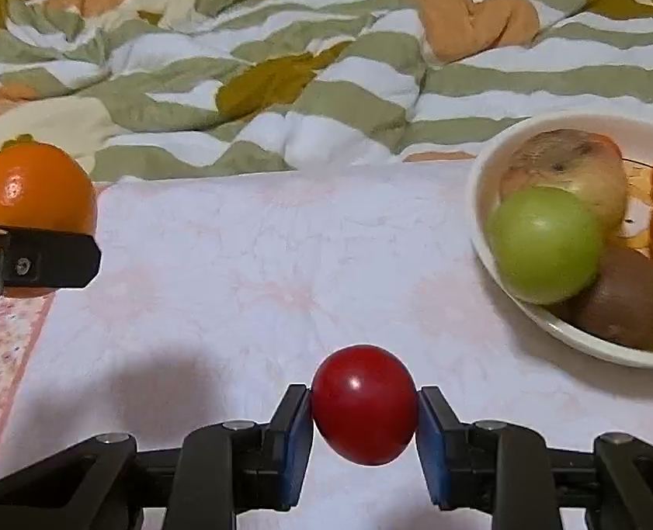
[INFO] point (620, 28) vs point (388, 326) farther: Point (620, 28)
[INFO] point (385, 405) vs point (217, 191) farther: Point (217, 191)
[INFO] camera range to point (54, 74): 887 mm
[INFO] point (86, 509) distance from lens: 69 mm
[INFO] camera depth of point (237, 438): 101 mm
